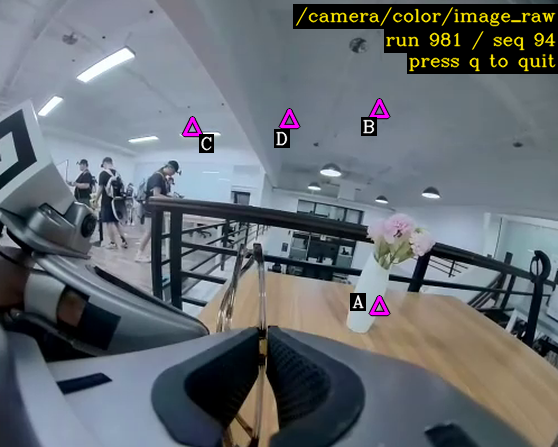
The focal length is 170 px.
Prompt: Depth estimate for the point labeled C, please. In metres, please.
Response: ~4.10m

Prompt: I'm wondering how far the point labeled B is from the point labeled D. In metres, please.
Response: ~1.80m

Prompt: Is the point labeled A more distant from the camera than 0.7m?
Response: No

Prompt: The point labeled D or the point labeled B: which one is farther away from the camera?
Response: The point labeled D

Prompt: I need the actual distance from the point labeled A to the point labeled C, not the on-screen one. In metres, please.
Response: ~5.43m

